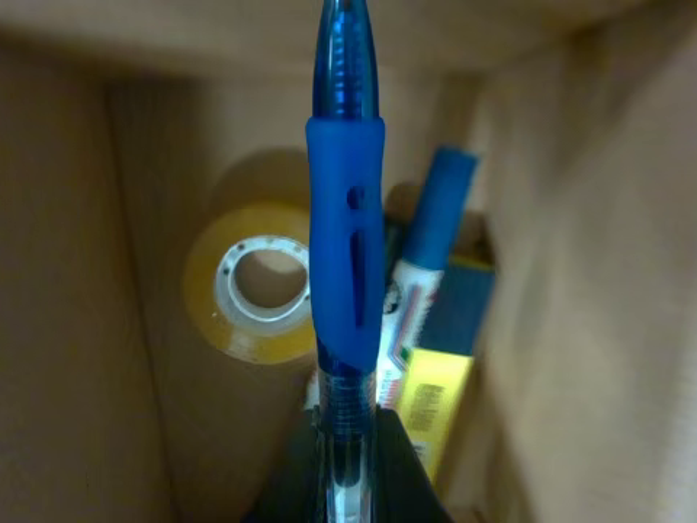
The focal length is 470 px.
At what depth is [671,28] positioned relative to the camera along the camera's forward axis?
8.8 centimetres

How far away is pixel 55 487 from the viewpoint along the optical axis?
0.110m

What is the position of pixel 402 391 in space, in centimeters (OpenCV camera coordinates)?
(2.0, 4.8, 17.5)

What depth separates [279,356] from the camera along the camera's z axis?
0.169 meters

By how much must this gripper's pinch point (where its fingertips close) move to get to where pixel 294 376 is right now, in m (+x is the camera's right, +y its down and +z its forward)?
(-0.022, 0.011, 0.091)

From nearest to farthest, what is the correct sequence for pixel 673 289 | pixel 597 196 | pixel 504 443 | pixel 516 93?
pixel 673 289, pixel 597 196, pixel 516 93, pixel 504 443

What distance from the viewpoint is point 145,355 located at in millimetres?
175

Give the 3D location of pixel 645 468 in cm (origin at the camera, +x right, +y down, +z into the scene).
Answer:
(6.6, 4.6, 10.3)

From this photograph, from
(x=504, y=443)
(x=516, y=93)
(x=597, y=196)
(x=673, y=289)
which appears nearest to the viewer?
(x=673, y=289)

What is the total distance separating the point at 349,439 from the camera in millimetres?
78

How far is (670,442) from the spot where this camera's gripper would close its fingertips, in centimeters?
6.6

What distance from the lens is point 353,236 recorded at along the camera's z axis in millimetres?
67

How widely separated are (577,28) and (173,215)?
0.135 metres

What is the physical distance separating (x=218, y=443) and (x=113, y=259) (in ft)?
0.282

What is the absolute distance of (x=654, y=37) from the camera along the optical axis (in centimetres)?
9.2

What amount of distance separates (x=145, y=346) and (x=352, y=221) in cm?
13.8

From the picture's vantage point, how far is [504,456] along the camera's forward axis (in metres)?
0.180

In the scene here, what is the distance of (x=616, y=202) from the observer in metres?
0.106

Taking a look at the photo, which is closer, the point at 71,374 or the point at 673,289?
the point at 673,289

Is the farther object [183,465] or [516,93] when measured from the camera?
[183,465]

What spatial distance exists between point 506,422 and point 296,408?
81 mm

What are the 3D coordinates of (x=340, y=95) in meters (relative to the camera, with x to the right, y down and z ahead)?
(-0.001, -0.022, 0.062)

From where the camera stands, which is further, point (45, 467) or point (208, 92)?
point (208, 92)

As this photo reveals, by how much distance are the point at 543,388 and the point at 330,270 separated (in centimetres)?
10.7

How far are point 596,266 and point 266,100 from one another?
0.115 meters

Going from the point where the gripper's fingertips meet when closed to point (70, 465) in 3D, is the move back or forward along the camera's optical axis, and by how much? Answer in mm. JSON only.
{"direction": "forward", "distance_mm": 22}

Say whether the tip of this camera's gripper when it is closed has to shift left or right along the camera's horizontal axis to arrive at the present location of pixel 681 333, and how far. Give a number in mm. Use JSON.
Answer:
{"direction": "right", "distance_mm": 65}
